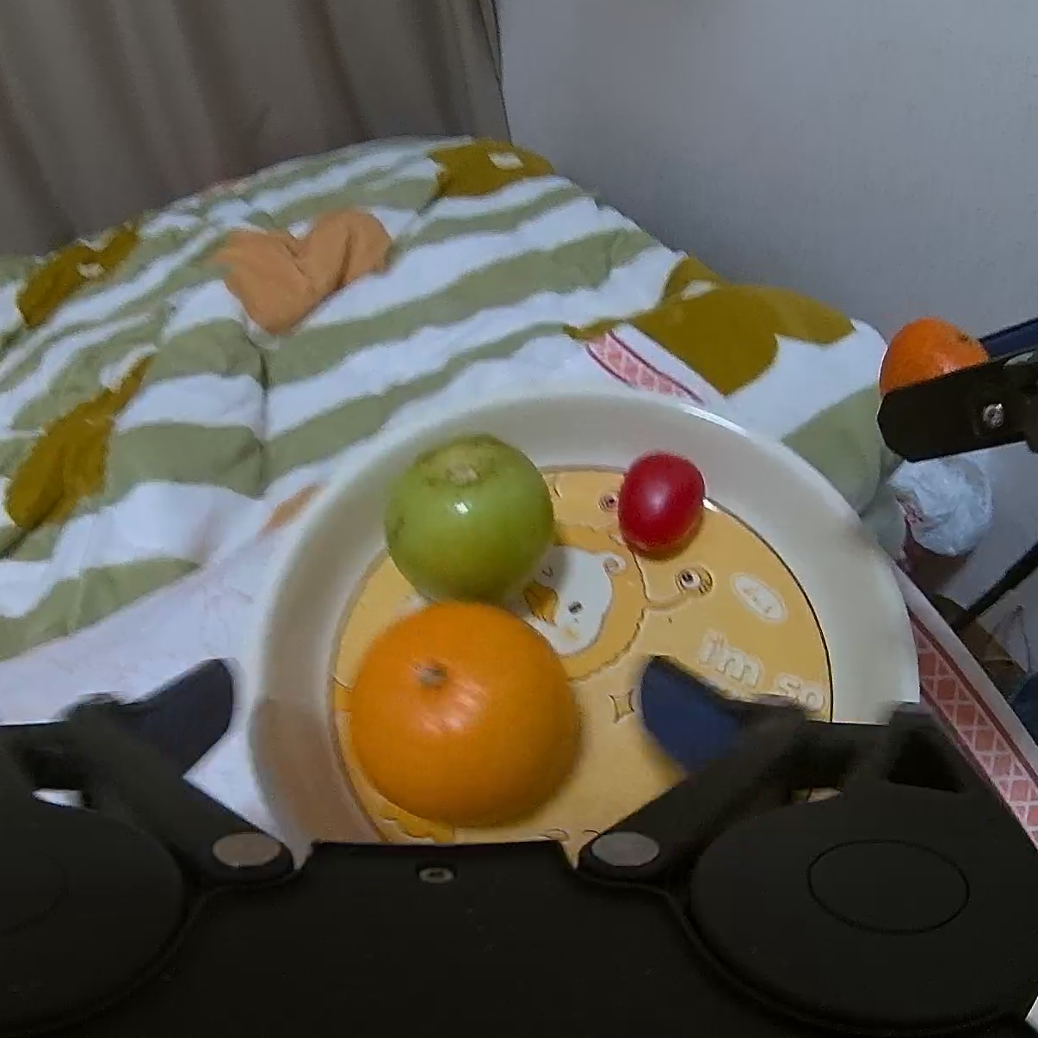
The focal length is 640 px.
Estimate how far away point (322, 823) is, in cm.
15.4
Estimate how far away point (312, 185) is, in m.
0.905
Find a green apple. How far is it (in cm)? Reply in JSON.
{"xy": [470, 511], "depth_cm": 18.2}
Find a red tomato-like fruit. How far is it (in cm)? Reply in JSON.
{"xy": [661, 488], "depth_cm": 20.6}
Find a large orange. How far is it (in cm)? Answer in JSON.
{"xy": [460, 706], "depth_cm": 14.5}
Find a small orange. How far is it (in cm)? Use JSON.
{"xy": [929, 348], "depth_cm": 12.1}
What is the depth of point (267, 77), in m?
0.972
